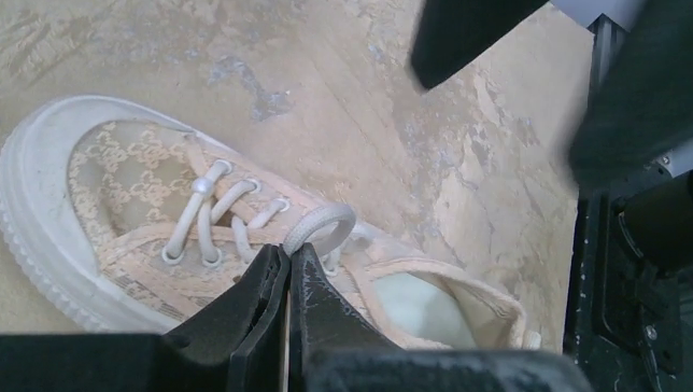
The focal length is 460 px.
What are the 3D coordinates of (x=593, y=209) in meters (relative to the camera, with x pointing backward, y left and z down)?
(-0.387, -0.199, 0.011)

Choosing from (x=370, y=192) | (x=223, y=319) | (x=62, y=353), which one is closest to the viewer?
(x=62, y=353)

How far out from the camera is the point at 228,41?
304 mm

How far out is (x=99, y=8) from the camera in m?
0.27

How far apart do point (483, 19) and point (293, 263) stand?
0.307ft

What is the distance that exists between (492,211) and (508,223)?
0.01m

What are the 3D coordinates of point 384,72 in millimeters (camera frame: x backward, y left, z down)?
(-357, -29, -95)

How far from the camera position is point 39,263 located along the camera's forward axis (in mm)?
175

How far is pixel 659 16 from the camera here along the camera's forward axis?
0.252 feet

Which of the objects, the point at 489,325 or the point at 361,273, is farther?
the point at 489,325

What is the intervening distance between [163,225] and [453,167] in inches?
8.87

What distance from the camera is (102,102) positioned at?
19.4cm

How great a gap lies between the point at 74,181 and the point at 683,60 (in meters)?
0.19

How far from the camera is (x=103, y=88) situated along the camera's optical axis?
0.25 m

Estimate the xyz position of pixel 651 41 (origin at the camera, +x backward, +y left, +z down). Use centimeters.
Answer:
(-7.8, -5.0, -2.5)

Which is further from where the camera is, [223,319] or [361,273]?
[361,273]

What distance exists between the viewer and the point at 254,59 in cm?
30.7

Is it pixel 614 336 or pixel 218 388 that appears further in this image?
pixel 614 336

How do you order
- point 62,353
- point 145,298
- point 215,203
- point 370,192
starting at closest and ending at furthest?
point 62,353 → point 145,298 → point 215,203 → point 370,192

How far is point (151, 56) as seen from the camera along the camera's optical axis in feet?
0.90

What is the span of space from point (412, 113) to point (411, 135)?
0.02 metres

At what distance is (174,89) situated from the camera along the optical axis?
271 mm

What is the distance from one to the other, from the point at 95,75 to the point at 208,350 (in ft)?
0.79
